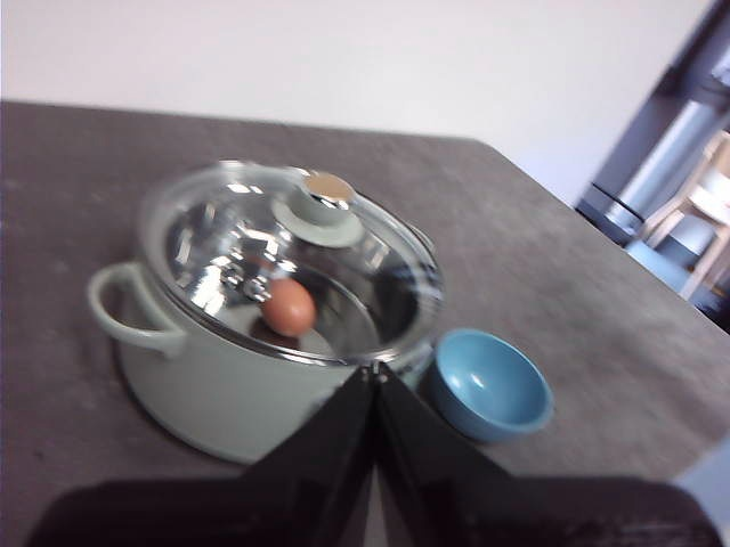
the steamer near (217,377) lateral displacement from the fingertips (cm) = left by 9.8
lateral gap from the fingertips to the brown egg near (290,307) (cm) = left by 7.0
the steamer near (217,377) along-axis offset from fingertips (cm) = 16.8
the brown egg near (290,307) camera distance (cm) = 43.6
